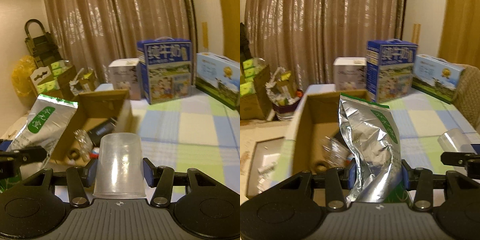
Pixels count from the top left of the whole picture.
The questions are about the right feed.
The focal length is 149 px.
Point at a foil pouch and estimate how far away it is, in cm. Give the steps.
Location: (371, 139)
Endpoints: (350, 150), (400, 144)
Size in the image = sqrt((400 - 350)^2 + (150 - 144)^2) = 50 px
Actual size: about 4.9 cm
Distance from the camera = focal length * actual size / size in the image = 149 * 4.9 / 50 = 14.6 cm
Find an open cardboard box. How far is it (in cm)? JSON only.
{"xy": [320, 111], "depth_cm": 50.4}
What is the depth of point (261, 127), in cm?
84.9
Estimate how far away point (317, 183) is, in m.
0.089
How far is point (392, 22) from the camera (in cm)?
126.0
